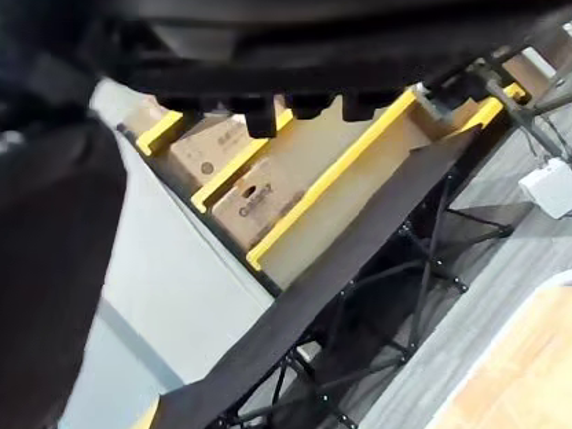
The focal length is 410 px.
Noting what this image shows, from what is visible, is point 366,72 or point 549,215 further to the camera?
point 549,215

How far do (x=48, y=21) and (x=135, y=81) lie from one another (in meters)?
0.018

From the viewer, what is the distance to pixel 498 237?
1853 millimetres

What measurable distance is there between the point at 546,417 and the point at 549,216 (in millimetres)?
1590

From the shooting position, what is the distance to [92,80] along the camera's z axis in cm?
6.0

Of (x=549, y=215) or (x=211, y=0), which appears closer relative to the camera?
(x=211, y=0)

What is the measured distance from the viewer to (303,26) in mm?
56

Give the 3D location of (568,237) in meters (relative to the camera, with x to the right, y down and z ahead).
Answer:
(0.944, 0.071, 1.528)

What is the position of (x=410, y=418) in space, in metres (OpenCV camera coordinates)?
(0.379, 0.630, 1.397)

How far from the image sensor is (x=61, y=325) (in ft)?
0.220

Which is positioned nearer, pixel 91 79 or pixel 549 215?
pixel 91 79

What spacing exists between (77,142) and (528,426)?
398mm

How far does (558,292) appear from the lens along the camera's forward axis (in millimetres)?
435

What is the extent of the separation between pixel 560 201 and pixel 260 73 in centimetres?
180.5

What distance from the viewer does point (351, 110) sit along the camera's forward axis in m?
0.108

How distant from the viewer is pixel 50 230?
5.8 centimetres

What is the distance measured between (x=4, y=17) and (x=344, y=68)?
0.050 metres

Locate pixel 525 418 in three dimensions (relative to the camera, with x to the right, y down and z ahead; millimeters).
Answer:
(183, 157, 357)

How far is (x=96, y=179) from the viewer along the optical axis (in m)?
0.064

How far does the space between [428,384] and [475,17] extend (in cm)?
157.8

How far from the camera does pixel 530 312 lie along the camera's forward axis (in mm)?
440
